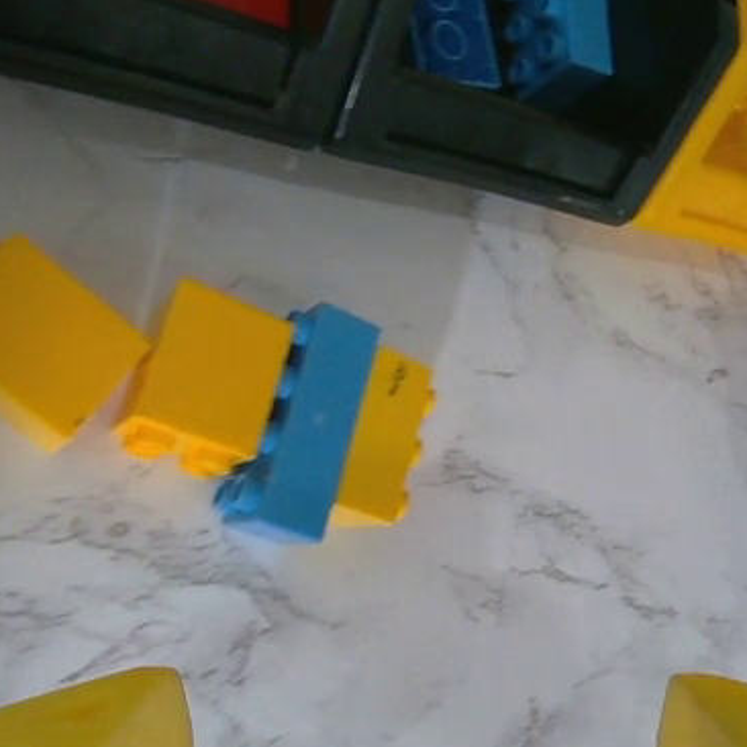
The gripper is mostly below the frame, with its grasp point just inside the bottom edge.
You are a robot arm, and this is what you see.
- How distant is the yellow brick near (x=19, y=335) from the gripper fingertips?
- Approximately 13.6 centimetres
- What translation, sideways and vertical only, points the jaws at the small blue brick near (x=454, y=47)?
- Right: 0.7 centimetres / up: 6.3 centimetres
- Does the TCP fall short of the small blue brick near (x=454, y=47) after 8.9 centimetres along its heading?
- Yes
